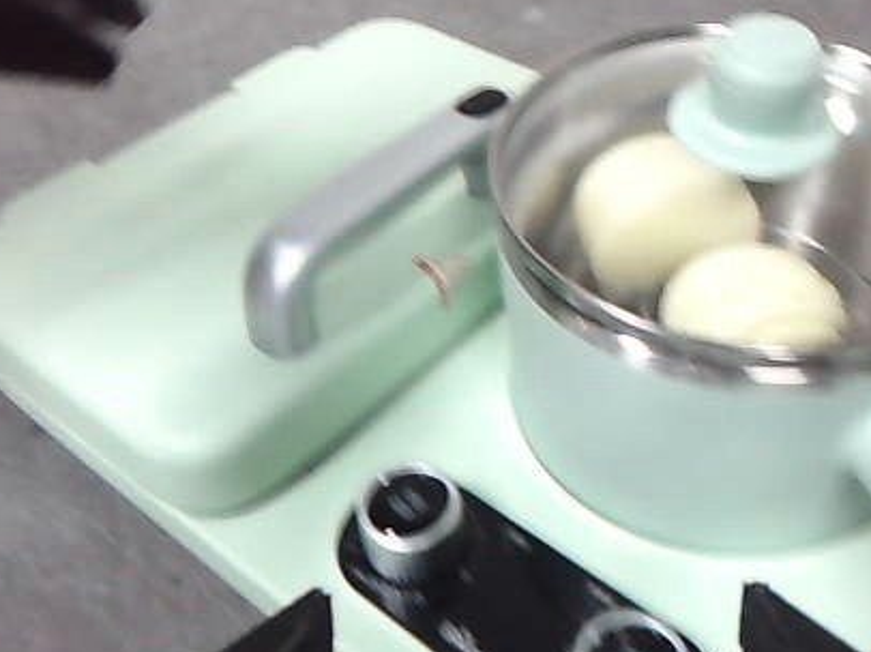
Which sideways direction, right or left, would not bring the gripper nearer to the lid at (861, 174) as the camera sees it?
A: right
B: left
B
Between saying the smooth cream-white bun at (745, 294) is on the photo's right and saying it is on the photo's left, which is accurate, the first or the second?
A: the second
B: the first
B
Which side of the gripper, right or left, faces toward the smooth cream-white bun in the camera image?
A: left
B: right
B
